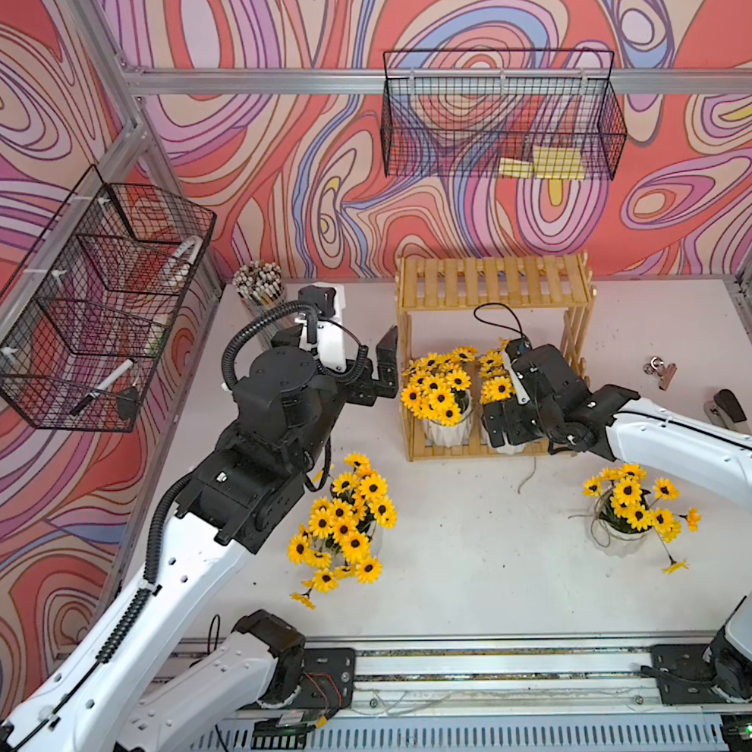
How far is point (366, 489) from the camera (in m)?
0.75
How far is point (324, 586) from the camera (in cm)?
72.4
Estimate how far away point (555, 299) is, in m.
0.82
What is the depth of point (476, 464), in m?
0.95
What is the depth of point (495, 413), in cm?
81.2
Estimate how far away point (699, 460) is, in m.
0.53
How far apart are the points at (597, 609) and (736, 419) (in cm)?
40.3
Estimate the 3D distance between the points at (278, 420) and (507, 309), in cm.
34.3
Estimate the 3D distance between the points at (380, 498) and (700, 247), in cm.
89.6
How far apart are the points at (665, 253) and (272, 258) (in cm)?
86.8
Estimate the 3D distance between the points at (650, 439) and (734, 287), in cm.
82.3
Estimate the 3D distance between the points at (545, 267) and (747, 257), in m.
0.63
